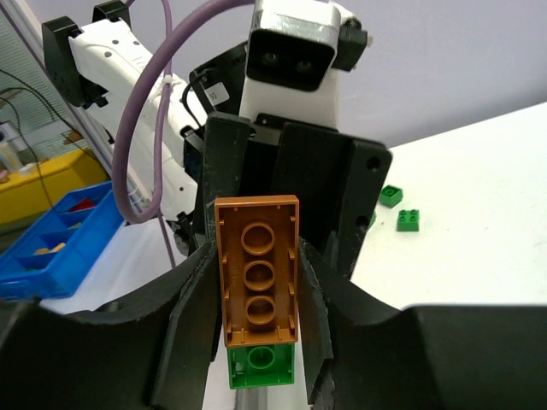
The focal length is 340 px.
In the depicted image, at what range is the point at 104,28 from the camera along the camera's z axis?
36.0cm

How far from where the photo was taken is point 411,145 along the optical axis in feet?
2.453

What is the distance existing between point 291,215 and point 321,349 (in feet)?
0.198

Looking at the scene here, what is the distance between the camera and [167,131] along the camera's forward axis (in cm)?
34.3

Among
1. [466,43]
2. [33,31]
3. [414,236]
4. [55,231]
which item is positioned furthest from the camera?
[55,231]

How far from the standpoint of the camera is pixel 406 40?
0.680 meters

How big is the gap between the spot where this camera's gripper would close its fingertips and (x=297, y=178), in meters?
0.059

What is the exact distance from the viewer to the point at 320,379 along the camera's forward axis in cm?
8.2

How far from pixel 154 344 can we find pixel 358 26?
16.4cm

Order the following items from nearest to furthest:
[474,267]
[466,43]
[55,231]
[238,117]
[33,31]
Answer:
[238,117] → [474,267] → [33,31] → [466,43] → [55,231]

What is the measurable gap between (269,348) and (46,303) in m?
0.763

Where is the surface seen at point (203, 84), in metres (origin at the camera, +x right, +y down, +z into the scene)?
(-0.054, -0.096, 0.255)

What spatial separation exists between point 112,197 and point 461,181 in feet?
2.653

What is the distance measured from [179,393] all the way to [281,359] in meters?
0.079

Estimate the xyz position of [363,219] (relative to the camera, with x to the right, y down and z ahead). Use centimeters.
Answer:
(4.9, 0.5, 18.4)

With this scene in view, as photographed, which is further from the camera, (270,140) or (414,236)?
(414,236)

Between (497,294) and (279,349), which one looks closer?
(279,349)

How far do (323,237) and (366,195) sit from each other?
0.114 feet

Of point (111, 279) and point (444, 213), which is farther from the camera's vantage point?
point (111, 279)

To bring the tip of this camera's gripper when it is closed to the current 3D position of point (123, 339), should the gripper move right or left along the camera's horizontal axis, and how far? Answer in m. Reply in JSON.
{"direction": "left", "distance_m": 0.017}

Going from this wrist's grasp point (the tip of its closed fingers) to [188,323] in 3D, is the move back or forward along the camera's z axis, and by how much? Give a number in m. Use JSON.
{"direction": "back", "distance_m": 0.060}

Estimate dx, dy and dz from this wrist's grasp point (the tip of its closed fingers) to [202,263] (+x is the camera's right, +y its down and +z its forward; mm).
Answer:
(-17, 1, -37)

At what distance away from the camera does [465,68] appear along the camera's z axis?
2.328 feet

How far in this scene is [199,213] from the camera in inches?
8.01

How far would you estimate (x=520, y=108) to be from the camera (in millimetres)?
756

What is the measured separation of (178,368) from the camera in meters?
0.080

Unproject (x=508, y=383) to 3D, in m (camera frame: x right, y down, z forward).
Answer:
(0.021, 0.016, 0.030)
